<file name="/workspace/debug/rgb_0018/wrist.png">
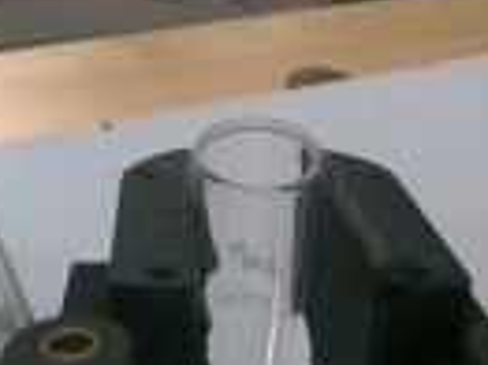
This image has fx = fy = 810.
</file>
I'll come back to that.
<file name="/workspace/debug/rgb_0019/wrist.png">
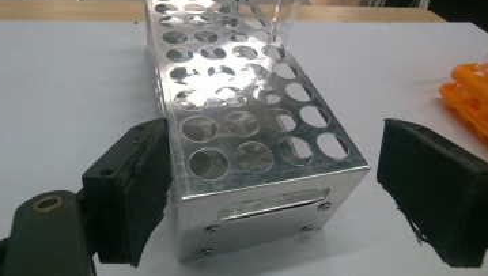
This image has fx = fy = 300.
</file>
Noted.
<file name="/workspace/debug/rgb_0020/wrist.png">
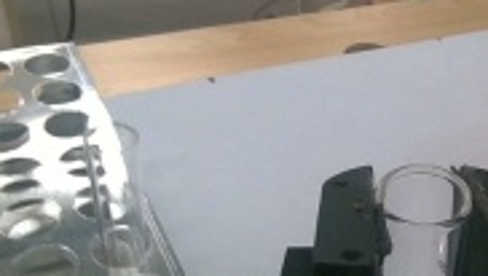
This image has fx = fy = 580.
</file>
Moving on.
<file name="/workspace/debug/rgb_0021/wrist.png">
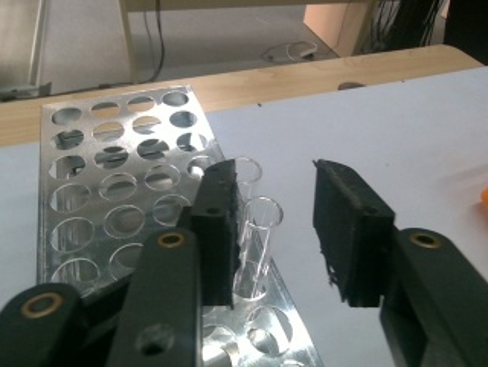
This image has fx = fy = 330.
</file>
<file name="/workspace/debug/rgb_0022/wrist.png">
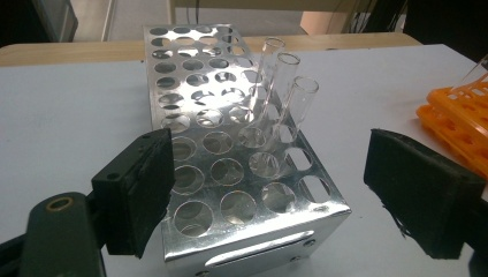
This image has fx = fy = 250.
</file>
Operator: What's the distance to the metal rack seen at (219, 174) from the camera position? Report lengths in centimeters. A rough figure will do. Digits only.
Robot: 15
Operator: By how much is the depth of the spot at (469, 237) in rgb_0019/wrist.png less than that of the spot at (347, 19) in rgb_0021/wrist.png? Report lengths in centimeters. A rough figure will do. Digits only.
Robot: 161
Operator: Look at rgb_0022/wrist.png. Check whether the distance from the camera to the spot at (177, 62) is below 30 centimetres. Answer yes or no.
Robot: Yes
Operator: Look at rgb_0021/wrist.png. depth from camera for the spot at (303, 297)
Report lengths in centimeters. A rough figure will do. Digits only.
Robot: 22
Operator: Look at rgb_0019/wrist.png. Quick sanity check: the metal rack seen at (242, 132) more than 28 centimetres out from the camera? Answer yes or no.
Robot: No
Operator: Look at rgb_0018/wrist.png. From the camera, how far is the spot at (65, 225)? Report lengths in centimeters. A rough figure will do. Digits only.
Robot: 33
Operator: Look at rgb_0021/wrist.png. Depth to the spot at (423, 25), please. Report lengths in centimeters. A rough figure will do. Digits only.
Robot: 128
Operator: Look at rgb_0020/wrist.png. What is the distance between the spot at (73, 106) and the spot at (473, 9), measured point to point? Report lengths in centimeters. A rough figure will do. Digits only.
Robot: 45
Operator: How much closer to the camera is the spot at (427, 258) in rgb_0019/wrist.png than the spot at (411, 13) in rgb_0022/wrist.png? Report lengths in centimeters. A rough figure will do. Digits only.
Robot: 104
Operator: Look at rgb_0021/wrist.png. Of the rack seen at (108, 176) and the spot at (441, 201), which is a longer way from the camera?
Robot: spot at (441, 201)
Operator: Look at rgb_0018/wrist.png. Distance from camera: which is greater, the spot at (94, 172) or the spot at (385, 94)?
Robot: spot at (385, 94)
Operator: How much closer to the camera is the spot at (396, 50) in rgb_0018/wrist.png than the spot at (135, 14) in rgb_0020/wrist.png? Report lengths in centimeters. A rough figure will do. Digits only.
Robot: 135
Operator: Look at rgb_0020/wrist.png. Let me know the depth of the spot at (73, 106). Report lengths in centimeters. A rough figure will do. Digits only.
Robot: 26
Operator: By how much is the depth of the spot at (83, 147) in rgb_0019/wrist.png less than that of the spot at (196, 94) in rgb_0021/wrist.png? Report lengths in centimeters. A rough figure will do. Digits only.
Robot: 17
